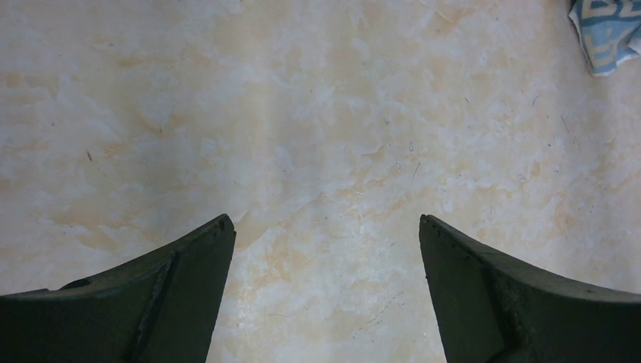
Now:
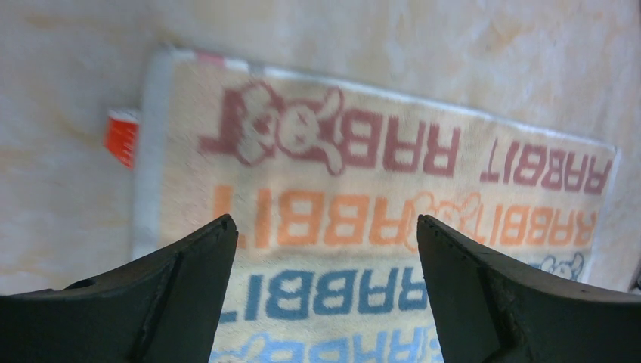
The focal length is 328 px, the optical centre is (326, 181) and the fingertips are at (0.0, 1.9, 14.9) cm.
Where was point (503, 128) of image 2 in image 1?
[470, 90]
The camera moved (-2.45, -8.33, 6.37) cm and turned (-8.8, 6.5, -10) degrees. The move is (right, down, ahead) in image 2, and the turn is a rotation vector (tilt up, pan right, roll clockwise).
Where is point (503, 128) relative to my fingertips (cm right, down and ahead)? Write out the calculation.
Match in image 1: (470, 90)
Lens distortion: small
With the camera's turn undone = (470, 90) rotated by (8.8, -6.5, 10) degrees = (451, 63)
Shift in y = 63 - 128 = -65 px
Pixels from centre = 63 - 181 = -118 px
Depth = (focal length * move down - pixels from centre * move ahead) / shift = (328 * (-8.33) - (-118) * 6.37) / (-65) = (-2732.24 - (-751.66)) / (-65) = -1980.58 / (-65) = 30.5 cm
Right of the camera ≈ 16.6 cm
Down from the camera ≈ -5.0 cm
From the fingertips = (right, down, depth) - fingertips = (16.6, -5.0, 30.5) - (0.0, 1.9, 14.9) = (16.6, -6.9, 15.6) cm
Is that point where the fingertips would close? no
